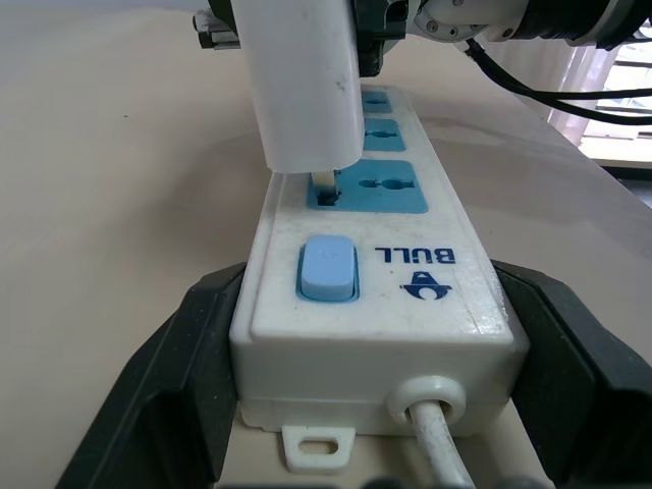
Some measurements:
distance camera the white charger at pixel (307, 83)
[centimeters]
7.5 centimeters
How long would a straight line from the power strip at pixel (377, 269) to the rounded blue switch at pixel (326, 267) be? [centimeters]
1.3 centimeters
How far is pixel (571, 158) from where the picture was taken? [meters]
0.238 meters
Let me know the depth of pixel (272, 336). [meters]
0.073 meters
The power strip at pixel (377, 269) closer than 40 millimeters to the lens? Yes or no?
no
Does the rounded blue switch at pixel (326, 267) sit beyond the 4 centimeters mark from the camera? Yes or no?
yes
